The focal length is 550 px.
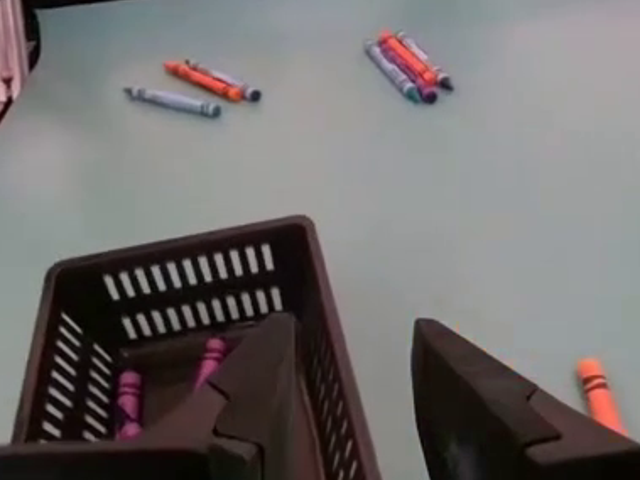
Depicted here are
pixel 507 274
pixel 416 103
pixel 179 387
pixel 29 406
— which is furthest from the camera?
pixel 416 103

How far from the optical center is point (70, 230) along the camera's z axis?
31.9 centimetres

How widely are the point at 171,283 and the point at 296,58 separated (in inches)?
10.15

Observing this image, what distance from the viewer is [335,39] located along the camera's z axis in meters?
0.448

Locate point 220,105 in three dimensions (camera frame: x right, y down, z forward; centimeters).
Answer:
(-7.2, -9.7, 39.6)

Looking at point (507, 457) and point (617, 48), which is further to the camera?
point (617, 48)

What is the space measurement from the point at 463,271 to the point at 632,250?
3.33 inches

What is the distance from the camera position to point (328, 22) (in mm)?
470

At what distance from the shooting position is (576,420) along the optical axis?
0.217 feet

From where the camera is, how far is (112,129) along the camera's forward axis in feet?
1.273

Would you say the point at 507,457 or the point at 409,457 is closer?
the point at 507,457

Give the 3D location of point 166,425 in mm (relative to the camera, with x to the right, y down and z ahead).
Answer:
(-18, 22, 65)

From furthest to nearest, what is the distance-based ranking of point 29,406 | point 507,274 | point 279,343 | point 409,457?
point 507,274 > point 409,457 > point 29,406 > point 279,343

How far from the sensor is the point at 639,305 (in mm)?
254

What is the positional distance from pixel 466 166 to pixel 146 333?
204 mm

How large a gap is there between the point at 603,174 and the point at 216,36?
325 mm

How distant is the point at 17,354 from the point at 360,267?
175 mm

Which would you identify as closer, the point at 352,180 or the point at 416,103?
the point at 352,180

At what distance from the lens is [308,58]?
433 mm

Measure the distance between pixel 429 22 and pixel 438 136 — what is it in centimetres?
15.3

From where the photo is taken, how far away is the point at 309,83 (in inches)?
16.05

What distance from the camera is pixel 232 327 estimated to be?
10.15 inches

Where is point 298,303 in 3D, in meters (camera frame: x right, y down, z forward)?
(-0.010, 0.029, 0.252)
